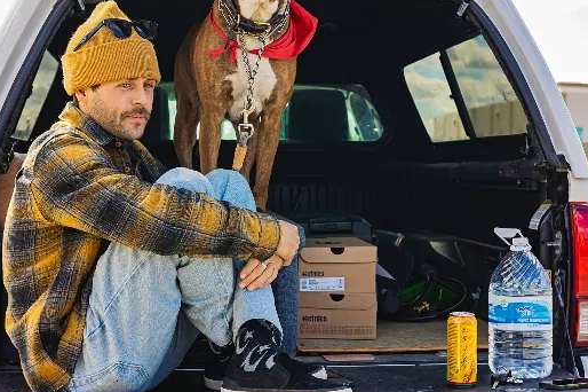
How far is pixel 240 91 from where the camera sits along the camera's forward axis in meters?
3.58

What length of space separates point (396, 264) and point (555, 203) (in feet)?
4.71

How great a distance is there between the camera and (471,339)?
2366mm

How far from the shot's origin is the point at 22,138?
145 inches

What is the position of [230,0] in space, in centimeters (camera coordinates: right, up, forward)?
(-26, 80, 321)

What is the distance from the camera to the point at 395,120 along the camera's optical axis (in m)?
5.10

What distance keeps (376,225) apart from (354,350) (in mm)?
2066

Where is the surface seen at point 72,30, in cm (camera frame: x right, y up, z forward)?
(-102, 76, 361)

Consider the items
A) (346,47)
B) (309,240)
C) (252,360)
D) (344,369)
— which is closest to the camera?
(252,360)

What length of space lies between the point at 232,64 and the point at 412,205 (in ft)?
5.61

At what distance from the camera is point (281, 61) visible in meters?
3.56

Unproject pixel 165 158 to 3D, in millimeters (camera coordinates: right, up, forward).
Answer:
(-809, 234, 4947)

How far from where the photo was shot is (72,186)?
2.02 m

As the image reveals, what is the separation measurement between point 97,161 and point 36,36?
720 millimetres

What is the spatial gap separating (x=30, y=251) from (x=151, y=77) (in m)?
0.63

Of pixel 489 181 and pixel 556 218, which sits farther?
pixel 489 181

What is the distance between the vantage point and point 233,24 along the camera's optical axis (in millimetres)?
3293

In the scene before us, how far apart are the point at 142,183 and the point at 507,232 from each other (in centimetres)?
149

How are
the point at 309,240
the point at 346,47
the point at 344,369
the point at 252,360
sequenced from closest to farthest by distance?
1. the point at 252,360
2. the point at 344,369
3. the point at 309,240
4. the point at 346,47

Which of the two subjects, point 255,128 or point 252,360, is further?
point 255,128

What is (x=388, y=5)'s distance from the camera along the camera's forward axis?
3.77 m

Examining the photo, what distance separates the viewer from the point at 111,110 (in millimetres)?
2268

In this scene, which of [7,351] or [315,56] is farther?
[315,56]
